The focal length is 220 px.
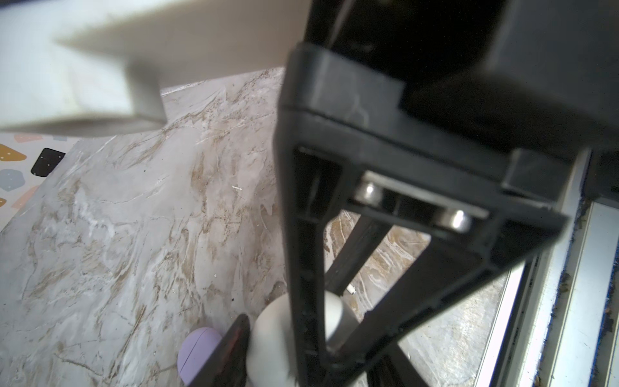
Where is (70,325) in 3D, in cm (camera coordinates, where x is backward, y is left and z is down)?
(-29.3, 31.8, 15.3)

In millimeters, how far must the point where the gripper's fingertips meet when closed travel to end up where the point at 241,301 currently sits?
178

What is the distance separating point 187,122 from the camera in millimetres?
377

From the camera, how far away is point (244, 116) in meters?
0.348

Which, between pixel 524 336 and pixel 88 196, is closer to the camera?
pixel 524 336

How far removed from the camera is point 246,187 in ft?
0.985

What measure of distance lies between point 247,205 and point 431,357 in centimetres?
24.6

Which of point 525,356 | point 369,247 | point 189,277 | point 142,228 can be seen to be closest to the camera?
point 369,247

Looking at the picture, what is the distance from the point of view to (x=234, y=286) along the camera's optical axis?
256 millimetres

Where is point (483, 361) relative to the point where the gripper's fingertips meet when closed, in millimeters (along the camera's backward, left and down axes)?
(-90, -153, 74)

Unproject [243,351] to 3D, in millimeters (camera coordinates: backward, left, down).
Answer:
(-81, 23, 52)

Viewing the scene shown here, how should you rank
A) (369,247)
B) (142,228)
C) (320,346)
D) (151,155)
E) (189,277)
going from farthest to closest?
(151,155), (142,228), (189,277), (369,247), (320,346)

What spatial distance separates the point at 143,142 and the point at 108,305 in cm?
25.1

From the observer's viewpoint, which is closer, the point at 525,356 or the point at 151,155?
the point at 525,356

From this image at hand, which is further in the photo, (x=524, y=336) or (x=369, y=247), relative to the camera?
(x=524, y=336)

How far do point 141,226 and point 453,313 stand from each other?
0.402 metres

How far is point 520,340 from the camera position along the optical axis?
18.4 centimetres

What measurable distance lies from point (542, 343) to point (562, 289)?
4.9cm

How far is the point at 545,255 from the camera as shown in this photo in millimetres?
201

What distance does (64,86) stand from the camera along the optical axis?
5.0 cm

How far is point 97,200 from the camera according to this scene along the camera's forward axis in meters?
0.364

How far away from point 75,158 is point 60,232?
14.6 cm

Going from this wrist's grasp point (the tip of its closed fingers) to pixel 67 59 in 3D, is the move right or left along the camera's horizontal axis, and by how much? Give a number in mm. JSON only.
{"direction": "left", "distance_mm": 51}

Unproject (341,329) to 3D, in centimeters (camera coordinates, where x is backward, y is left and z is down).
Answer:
(-8.3, -1.4, 4.5)

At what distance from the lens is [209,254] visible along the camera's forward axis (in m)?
0.278

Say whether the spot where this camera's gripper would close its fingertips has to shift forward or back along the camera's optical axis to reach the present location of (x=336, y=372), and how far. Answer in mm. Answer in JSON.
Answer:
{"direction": "back", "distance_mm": 26}
